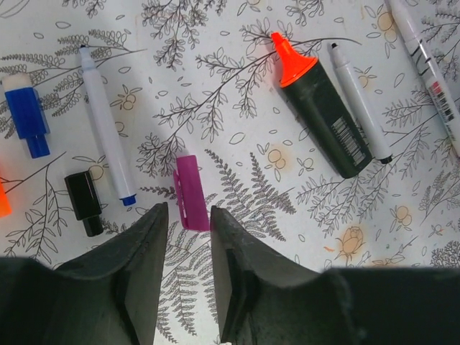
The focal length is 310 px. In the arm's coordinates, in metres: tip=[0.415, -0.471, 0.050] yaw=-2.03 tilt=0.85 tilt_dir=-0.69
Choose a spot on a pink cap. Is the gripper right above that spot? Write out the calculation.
Pink cap: pixel (186, 176)
Going straight down, the gripper lands at: (175, 206)
Error right in the picture ≈ 0.005 m
Error up in the picture ≈ 0.017 m
Picture right, in the arm's axes = (cos(yaw), sin(yaw)) = (cos(-2.03), sin(-2.03)) = (-0.443, -0.896)
Picture up, in the arm's axes = (-sin(yaw), cos(yaw)) = (0.896, -0.443)
Move = error right × picture right + error up × picture up = 0.005 × (-0.443, -0.896) + 0.017 × (0.896, -0.443) = (0.013, -0.012) m
Goal = tip + move = (0.415, -0.471) + (0.013, -0.012) = (0.428, -0.483) m
Length of the move = √(0.013² + (-0.012)²) = 0.018 m
Lined up (within 0.02 m)? 0.018 < 0.02, so yes
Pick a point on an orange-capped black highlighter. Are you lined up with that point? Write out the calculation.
Orange-capped black highlighter: pixel (307, 86)
Going straight down, the gripper lands at: (175, 206)
Error right in the picture ≈ 0.072 m
Error up in the picture ≈ 0.068 m
Picture right, in the arm's axes = (cos(yaw), sin(yaw)) = (cos(-2.03), sin(-2.03)) = (-0.443, -0.896)
Picture up, in the arm's axes = (-sin(yaw), cos(yaw)) = (0.896, -0.443)
Move = error right × picture right + error up × picture up = 0.072 × (-0.443, -0.896) + 0.068 × (0.896, -0.443) = (0.029, -0.095) m
Goal = tip + move = (0.415, -0.471) + (0.029, -0.095) = (0.444, -0.566) m
Length of the move = √(0.029² + (-0.095)²) = 0.099 m
Lined up (within 0.02 m)? 0.099 ≥ 0.02, so no
